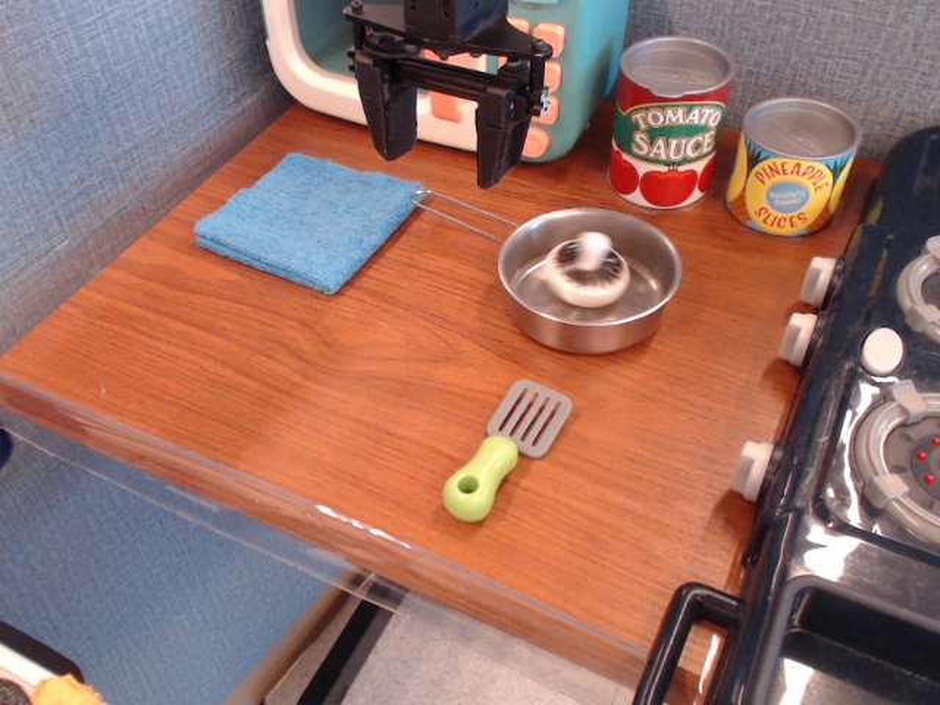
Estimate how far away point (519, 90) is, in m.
0.386
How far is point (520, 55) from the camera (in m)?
0.373
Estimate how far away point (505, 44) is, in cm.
37.8
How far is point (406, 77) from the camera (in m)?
0.413
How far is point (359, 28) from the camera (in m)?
0.414
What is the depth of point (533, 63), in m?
0.377
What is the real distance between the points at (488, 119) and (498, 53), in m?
0.028
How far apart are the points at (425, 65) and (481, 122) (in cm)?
4.1
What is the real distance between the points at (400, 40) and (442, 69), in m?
0.033
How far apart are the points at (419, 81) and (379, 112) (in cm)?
2.5
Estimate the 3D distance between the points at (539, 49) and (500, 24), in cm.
3.2
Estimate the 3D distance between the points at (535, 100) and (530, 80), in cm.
0.9
